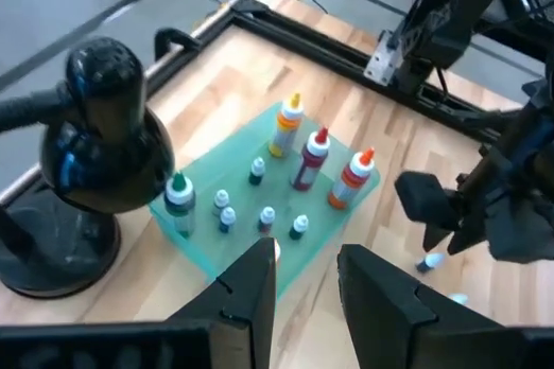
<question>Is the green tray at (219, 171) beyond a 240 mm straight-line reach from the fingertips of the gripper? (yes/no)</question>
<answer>Yes</answer>
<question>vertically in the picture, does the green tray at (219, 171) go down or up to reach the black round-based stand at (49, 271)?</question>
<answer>down</answer>
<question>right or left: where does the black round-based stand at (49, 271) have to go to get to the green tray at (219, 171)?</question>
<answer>right</answer>
